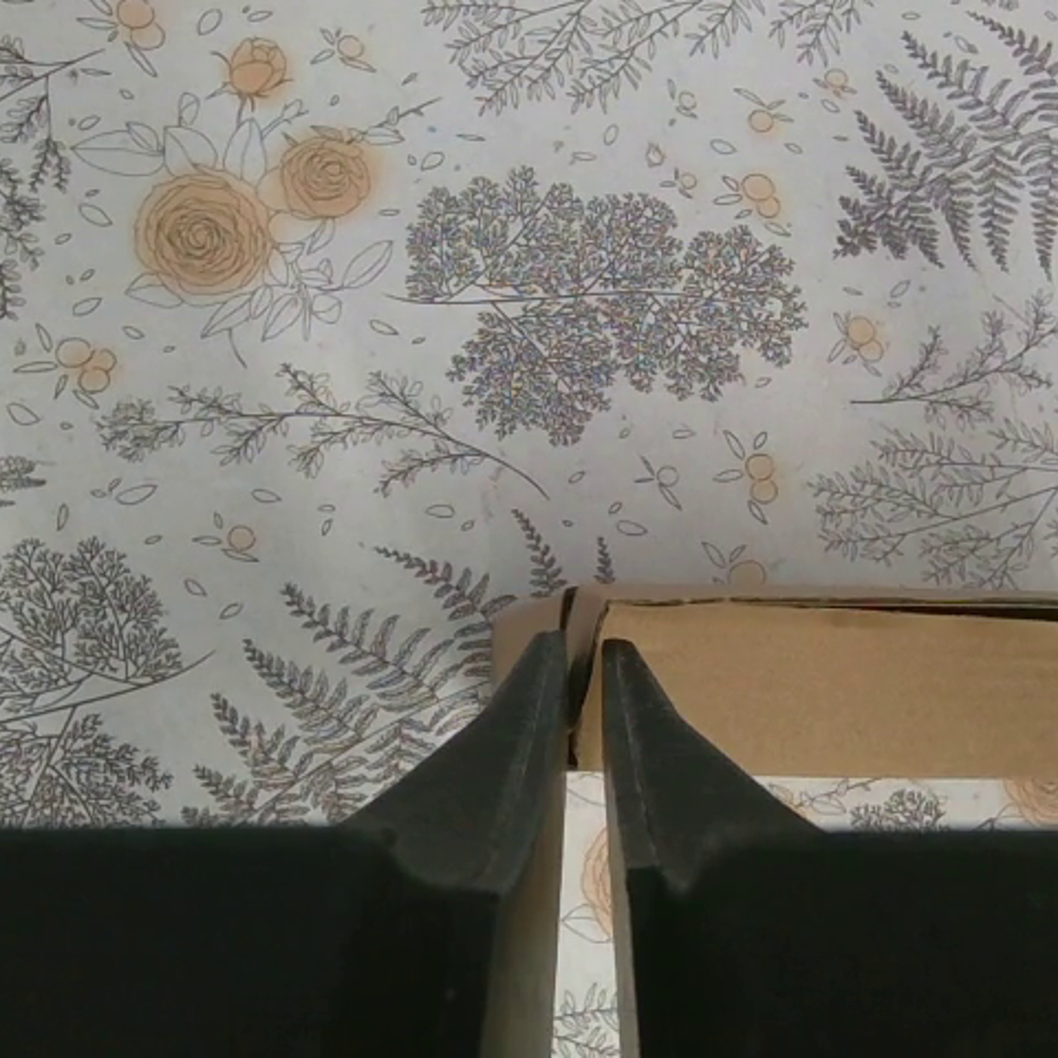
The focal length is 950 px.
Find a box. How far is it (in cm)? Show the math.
Position in the image: (836, 682)
Endpoints: (1011, 777), (1014, 596)
Apparent size = sqrt((1014 - 1011)^2 + (777 - 596)^2) = 181 px
Physical size ≈ 3.4 cm
Distance from the camera = focal length * physical size / apparent size = 950 * 3.4 / 181 = 17.8 cm
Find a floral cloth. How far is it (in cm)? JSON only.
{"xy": [252, 331], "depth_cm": 28.5}
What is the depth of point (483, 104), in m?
0.305
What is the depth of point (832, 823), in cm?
30.6
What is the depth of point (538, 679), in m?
0.123
